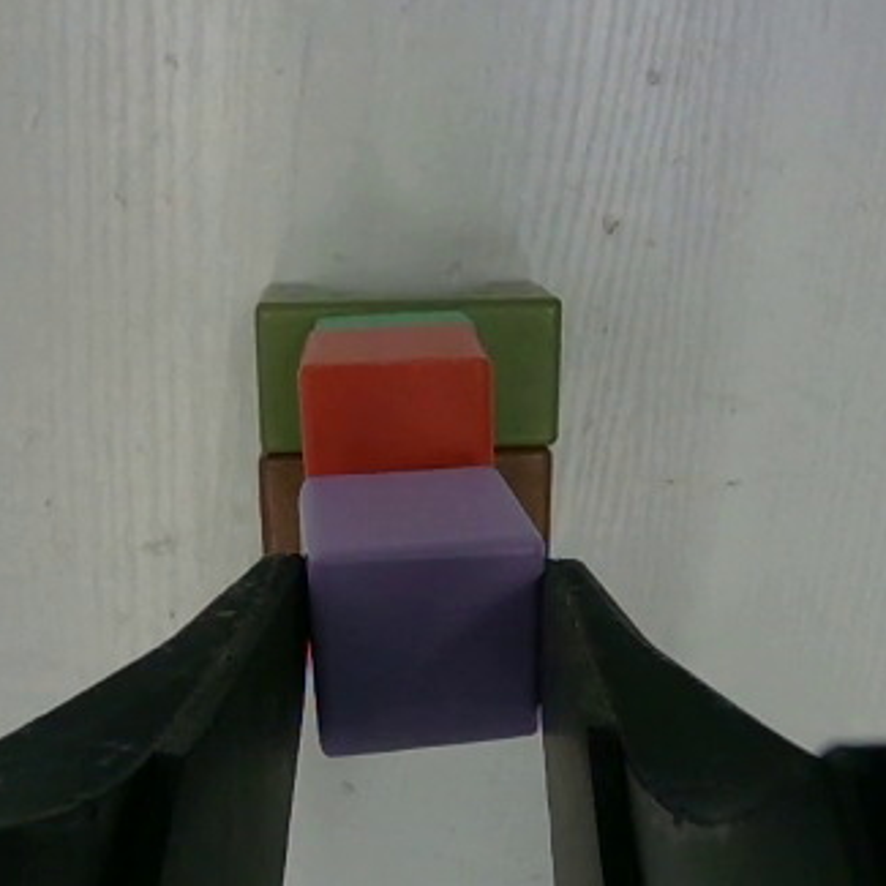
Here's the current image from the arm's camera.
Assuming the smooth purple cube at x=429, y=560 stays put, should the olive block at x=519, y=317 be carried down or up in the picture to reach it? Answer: down
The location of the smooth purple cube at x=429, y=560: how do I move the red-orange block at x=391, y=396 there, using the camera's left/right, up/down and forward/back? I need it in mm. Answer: right: 7, down: 23, back: 25
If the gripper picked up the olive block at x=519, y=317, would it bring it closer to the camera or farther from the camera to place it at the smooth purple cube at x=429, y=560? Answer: closer
